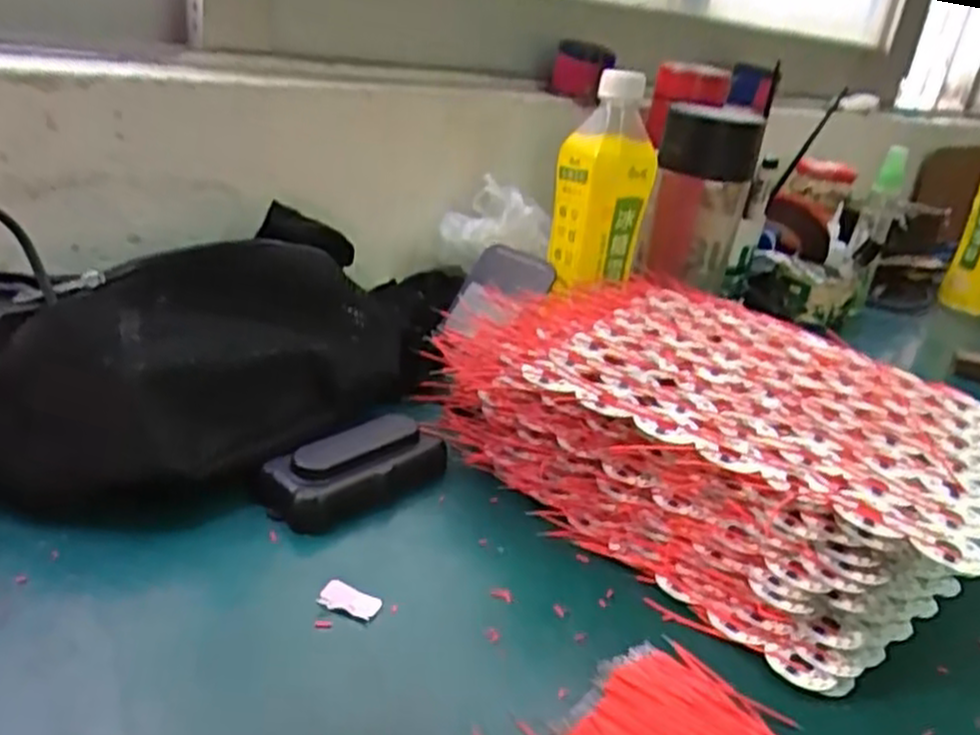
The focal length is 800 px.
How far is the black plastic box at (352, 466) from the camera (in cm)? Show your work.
Edge pixels: (271, 515), (441, 439)
Physical size ~ 10.2 cm
Size in the image = sqrt((441 - 271)**2 + (515 - 439)**2) = 186 px
Depth = focal length * physical size / size in the image = 800 * 10.2 / 186 = 43.9 cm
